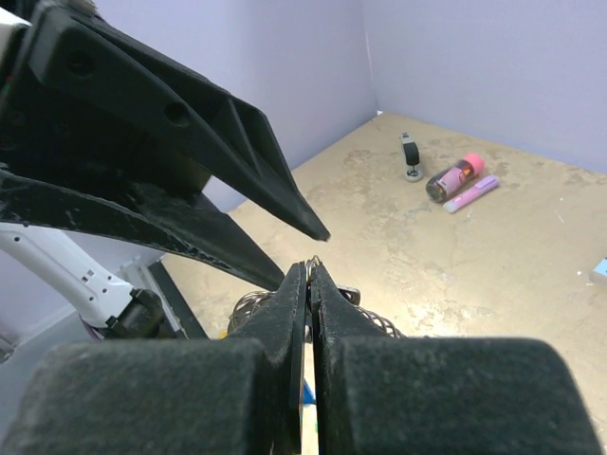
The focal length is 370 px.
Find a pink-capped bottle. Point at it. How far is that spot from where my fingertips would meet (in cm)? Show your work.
Where the fingertips would meet: pixel (306, 272), depth: about 15.0 cm
Pink-capped bottle: pixel (443, 185), depth: about 68.8 cm
Ahead = object depth - fingertip depth = 68.8 - 15.0 = 53.8 cm
Right of the fingertips: about 24.9 cm
Down from the fingertips: about -10.4 cm
Total distance = sqrt(ahead^2 + right^2 + down^2) = sqrt(53.8^2 + 24.9^2 + (-10.4)^2) = 60.2 cm
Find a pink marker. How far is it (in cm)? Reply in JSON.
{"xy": [489, 182], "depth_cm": 70.0}
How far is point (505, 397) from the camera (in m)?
0.031
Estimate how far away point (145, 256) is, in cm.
83.8
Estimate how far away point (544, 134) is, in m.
0.711
